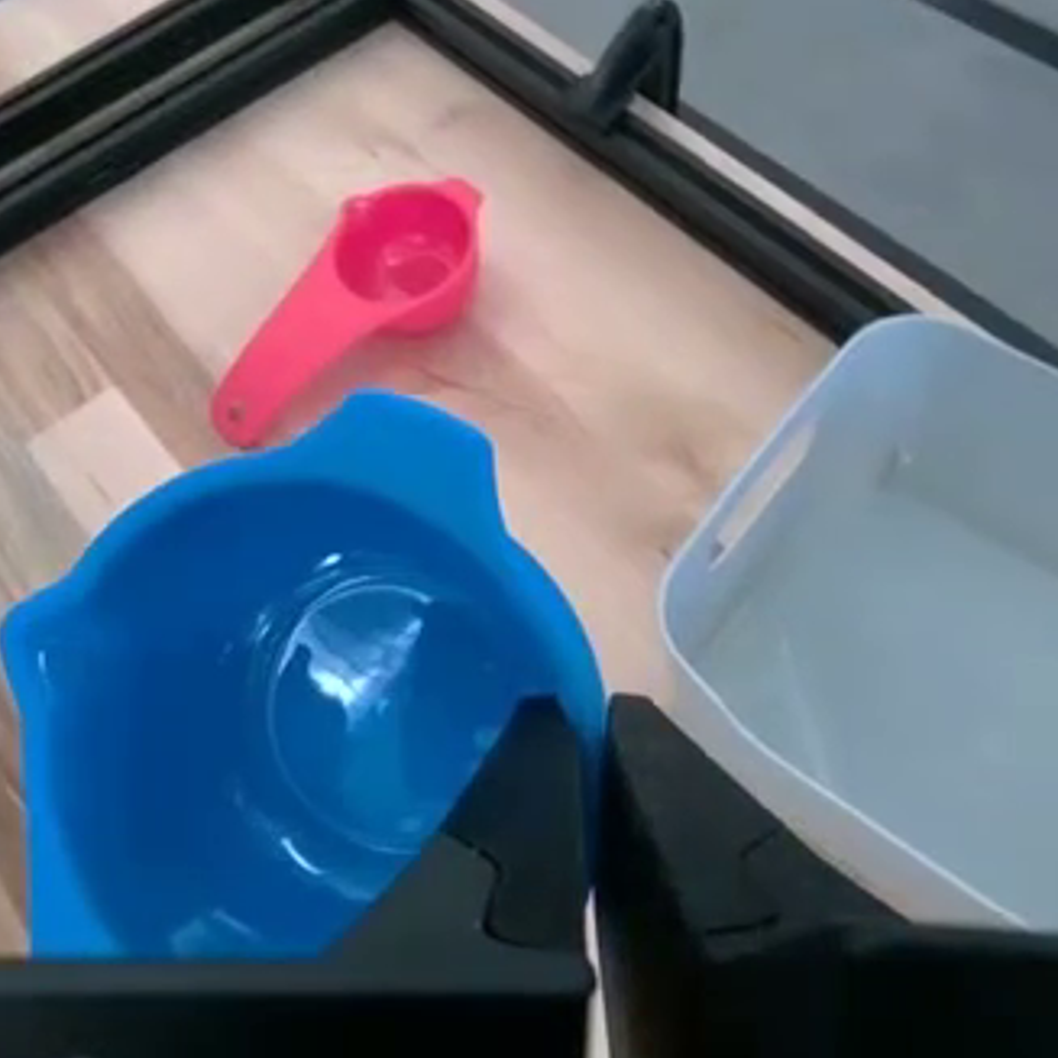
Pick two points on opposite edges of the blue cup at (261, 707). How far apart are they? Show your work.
Real span ≈ 6.3 cm
Edge pixels: (29, 826), (539, 566)
Span in pixels = √((539 - 29)² + (826 - 566)²) = 572 px
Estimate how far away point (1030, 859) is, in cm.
31.2
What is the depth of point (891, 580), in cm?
35.8
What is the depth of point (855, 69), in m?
1.68
